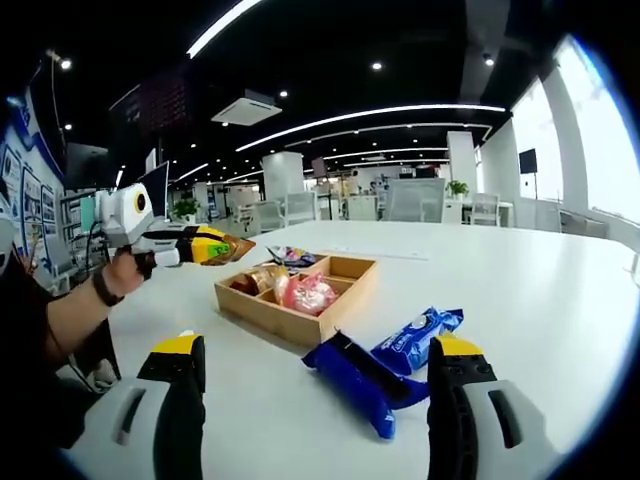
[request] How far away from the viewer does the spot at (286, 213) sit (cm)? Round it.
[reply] It's roughly 289 cm from the lens.
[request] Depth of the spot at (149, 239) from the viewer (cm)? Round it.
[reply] The depth is 21 cm.
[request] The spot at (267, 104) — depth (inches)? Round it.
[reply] 109 in from the camera.
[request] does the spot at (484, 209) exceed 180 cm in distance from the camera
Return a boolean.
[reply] true
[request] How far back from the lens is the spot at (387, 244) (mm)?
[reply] 631 mm or so.
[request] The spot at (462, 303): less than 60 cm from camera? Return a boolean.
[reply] true
